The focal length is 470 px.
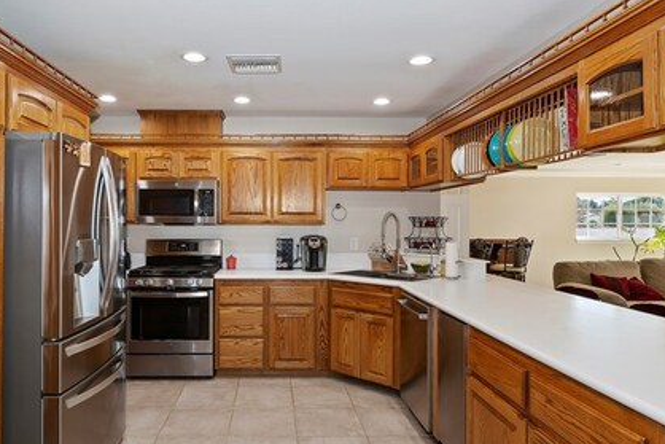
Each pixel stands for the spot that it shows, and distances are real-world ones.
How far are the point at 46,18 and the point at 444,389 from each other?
2911 millimetres

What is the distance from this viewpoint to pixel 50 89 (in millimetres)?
2243

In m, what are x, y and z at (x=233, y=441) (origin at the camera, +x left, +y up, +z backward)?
(0.62, -1.36, -2.81)

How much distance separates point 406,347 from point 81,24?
2.90m

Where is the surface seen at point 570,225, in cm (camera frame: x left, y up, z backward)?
(-407, -7, -878)

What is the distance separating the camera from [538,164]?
9.19 feet

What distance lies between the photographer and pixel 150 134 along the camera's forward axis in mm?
4193

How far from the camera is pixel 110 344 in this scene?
238 cm

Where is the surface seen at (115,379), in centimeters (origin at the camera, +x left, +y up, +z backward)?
(122, -88, -247)

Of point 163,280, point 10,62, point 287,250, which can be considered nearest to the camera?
point 10,62

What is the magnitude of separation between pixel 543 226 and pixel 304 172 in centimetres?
577

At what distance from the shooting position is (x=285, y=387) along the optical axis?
3.85 meters

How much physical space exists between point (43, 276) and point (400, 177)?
332 cm

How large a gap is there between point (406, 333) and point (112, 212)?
7.09 feet

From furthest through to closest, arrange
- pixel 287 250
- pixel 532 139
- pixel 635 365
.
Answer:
pixel 287 250, pixel 532 139, pixel 635 365

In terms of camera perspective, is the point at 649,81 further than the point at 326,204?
No

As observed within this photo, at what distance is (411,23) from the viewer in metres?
2.55

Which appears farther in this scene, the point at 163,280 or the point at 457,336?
the point at 163,280

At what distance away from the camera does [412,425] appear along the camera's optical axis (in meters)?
3.21

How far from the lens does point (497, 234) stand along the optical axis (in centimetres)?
852

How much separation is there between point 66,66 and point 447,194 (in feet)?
11.6

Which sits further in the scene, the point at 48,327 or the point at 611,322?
the point at 611,322

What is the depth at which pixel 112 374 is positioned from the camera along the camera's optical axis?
2.40 metres
